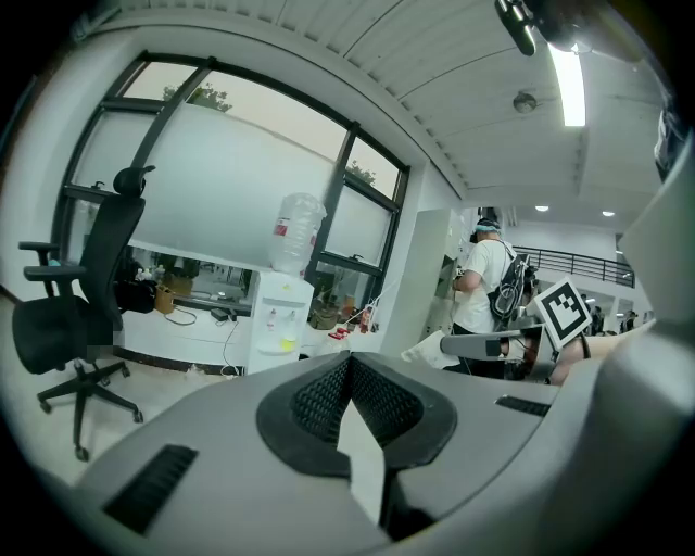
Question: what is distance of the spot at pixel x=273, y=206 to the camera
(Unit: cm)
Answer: 128.8 cm.

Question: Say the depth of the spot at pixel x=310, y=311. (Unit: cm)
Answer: 164.5 cm.

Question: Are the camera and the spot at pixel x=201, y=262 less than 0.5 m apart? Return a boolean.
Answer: False

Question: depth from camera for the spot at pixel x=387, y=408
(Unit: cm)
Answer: 7.2 cm.

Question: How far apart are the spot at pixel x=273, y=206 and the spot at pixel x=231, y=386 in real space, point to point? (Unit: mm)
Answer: 1512 mm.

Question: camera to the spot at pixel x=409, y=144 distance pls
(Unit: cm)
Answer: 163.5 cm.

